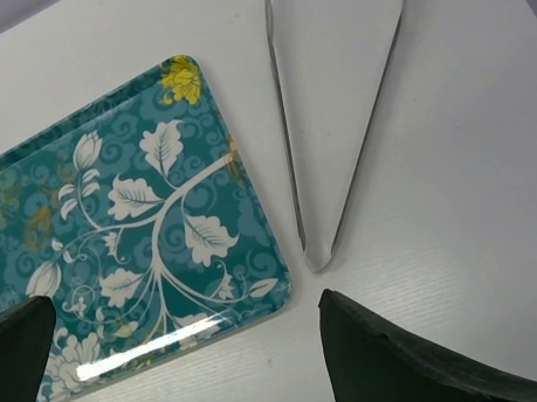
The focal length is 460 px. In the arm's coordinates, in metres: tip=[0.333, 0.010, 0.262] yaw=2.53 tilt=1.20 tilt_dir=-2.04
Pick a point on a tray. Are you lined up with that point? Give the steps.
Tray: pixel (122, 214)
Going straight down, the gripper lands at: (296, 353)
Gap right in the image ≈ -0.154 m
Gap up in the image ≈ 0.134 m
Image right, in the arm's axes = (cos(yaw), sin(yaw)) = (cos(2.53), sin(2.53)) = (-0.819, 0.574)
Image up, in the arm's axes = (-sin(yaw), cos(yaw)) = (-0.574, -0.819)
Move = gap right × image right + gap up × image up = -0.154 × (-0.819, 0.574) + 0.134 × (-0.574, -0.819) = (0.049, -0.198) m
Goal = tip + move = (0.333, 0.010) + (0.049, -0.198) = (0.382, -0.188) m
Distance to move = √(0.049² + (-0.198)²) = 0.204 m
Lined up (within 0.02 m)? 0.204 ≥ 0.02, so no
